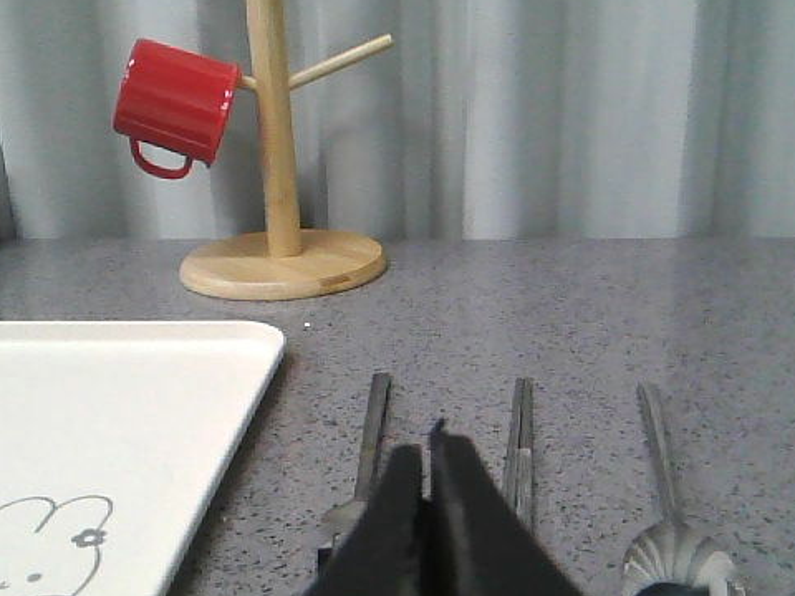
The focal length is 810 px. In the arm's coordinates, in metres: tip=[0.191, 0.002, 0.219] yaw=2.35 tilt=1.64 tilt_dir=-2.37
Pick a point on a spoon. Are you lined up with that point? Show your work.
Spoon: pixel (684, 591)
Spot straight below the gripper: below the picture
Error right in the picture ≈ 0.075 m
Error up in the picture ≈ 0.113 m
Picture right, in the arm's axes = (cos(yaw), sin(yaw)) = (cos(2.35), sin(2.35)) = (-0.703, 0.711)
Picture up, in the arm's axes = (-sin(yaw), cos(yaw)) = (-0.711, -0.703)
Move = error right × picture right + error up × picture up = 0.075 × (-0.703, 0.711) + 0.113 × (-0.711, -0.703) = (-0.133, -0.026) m
New position = tip + move = (0.191, 0.002) + (-0.133, -0.026) = (0.058, -0.024) m
Distance to move = √((-0.133)² + (-0.026)²) = 0.136 m
Lined up (within 0.02 m)? 0.136 ≥ 0.02, so no
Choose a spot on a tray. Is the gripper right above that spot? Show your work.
Tray: pixel (63, 451)
Spot straight below the gripper: below the picture
Error right in the picture ≈ -0.161 m
Error up in the picture ≈ 0.215 m
Picture right, in the arm's axes = (cos(yaw), sin(yaw)) = (cos(2.35), sin(2.35)) = (-0.703, 0.711)
Picture up, in the arm's axes = (-sin(yaw), cos(yaw)) = (-0.711, -0.703)
Move = error right × picture right + error up × picture up = -0.161 × (-0.703, 0.711) + 0.215 × (-0.711, -0.703) = (-0.040, -0.266) m
New position = tip + move = (0.191, 0.002) + (-0.040, -0.266) = (0.151, -0.264) m
Distance to move = √((-0.040)² + (-0.266)²) = 0.269 m
Lined up (within 0.02 m)? 0.269 ≥ 0.02, so no
